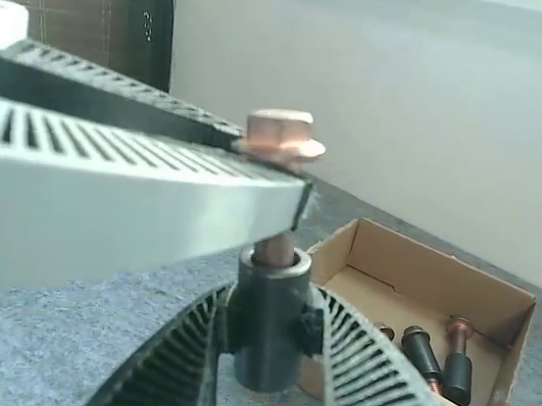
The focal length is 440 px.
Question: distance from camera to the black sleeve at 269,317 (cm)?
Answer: approx. 10.6 centimetres

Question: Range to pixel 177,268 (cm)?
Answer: approx. 37.0 centimetres

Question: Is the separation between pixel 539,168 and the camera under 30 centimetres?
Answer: no

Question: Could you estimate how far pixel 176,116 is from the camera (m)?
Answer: approx. 0.106 metres

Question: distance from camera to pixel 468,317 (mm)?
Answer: approx. 348 millimetres

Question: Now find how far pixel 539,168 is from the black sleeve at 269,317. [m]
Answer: approx. 0.396 metres

